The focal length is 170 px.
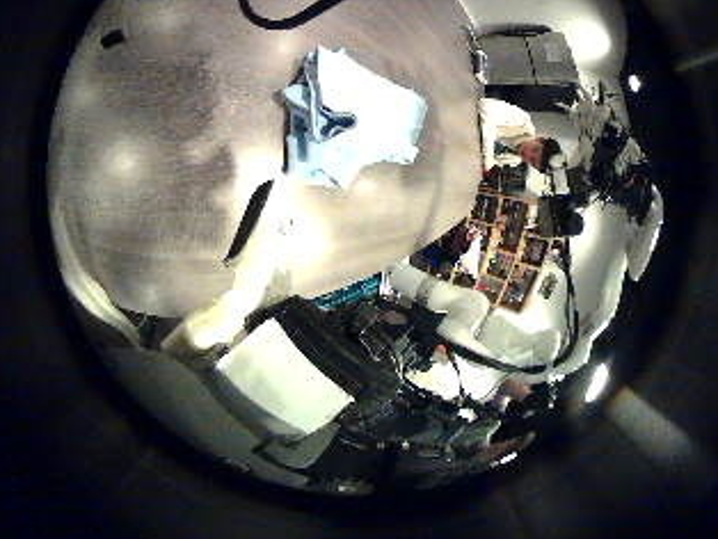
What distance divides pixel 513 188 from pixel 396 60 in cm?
234.9

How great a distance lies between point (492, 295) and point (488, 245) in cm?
81.2

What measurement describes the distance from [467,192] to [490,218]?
1893 millimetres

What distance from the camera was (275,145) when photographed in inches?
5.93

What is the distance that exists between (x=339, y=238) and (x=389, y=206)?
12.7cm

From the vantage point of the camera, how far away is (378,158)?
0.220m

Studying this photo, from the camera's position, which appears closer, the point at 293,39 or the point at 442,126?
the point at 293,39

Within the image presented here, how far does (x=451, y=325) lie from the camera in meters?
0.417

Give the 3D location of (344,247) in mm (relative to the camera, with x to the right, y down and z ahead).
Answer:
(-26, -37, 308)

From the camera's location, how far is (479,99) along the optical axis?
1.381 ft

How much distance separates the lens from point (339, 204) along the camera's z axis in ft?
0.832

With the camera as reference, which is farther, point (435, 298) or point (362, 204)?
point (435, 298)

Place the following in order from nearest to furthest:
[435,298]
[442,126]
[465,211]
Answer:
[442,126] → [435,298] → [465,211]

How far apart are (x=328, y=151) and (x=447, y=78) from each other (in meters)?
0.491

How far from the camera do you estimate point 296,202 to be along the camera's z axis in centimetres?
21.0

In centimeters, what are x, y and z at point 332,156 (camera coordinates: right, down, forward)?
(-3.2, -12.6, 16.8)

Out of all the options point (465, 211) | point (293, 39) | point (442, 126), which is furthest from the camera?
point (465, 211)

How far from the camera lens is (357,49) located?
0.109 m

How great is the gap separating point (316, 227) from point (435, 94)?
1.440 feet

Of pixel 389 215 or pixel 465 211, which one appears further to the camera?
pixel 465 211

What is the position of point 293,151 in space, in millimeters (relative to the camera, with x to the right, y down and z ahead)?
(-74, -119, 149)

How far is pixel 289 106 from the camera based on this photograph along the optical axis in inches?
4.64

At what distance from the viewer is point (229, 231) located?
7.01 inches
